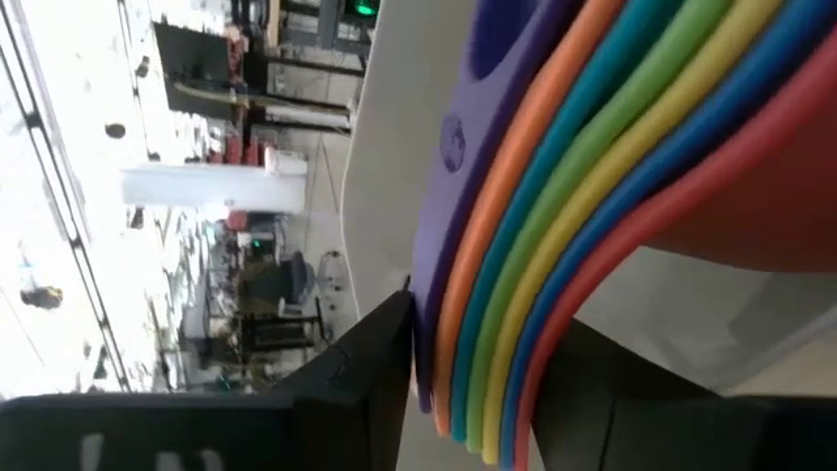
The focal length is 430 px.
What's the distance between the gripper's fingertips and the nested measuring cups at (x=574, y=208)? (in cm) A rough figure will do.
5 cm.

